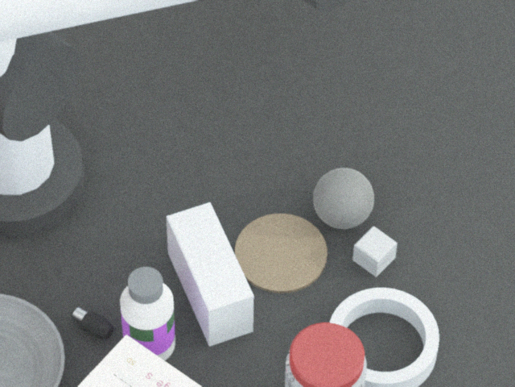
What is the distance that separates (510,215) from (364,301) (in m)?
0.182

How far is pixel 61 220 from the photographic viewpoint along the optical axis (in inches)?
71.71

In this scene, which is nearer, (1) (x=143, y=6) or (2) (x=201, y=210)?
(1) (x=143, y=6)

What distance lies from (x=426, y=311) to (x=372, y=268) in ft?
0.235

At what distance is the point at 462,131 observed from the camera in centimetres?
189.2

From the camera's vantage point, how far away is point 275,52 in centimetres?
194.7

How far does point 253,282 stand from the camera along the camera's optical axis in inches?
70.32

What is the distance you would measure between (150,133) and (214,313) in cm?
25.1

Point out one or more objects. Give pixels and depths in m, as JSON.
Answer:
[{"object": "block", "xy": [210, 274], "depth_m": 1.720}, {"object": "plug", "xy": [92, 323], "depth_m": 1.742}]

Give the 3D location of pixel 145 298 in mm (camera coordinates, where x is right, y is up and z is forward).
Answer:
(-96, -90, 1663)

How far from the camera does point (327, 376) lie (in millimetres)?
1614

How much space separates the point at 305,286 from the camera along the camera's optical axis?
178.7 centimetres

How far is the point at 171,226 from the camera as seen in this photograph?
175.0cm

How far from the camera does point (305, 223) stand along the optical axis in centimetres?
182.4

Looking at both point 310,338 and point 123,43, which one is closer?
point 310,338

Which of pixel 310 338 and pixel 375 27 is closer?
pixel 310 338

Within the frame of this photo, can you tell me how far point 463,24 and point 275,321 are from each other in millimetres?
399

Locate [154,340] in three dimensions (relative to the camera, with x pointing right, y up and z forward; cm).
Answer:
(-9.0, -12.9, 170.6)
